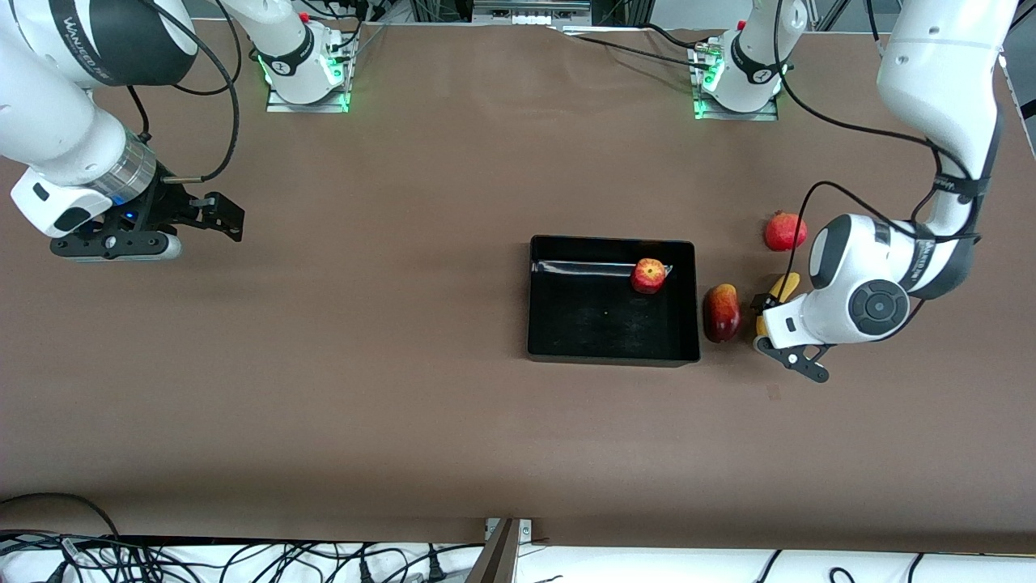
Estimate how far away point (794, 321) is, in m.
0.801
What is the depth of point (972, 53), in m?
0.581
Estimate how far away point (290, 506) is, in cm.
97.9
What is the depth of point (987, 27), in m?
0.568
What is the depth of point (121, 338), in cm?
107.9
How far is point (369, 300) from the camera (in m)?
1.105
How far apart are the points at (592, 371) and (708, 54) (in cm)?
82.4
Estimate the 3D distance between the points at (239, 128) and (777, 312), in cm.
121.1
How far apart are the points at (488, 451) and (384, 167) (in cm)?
67.2
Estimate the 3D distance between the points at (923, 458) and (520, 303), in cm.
82.8
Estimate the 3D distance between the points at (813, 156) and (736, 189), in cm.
20.8
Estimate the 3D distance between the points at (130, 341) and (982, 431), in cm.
169.9
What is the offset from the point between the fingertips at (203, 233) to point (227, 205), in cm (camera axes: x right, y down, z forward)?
7.2, -2.9, -6.8
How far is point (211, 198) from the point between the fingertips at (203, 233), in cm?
11.8
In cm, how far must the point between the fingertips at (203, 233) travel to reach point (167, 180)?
14.7
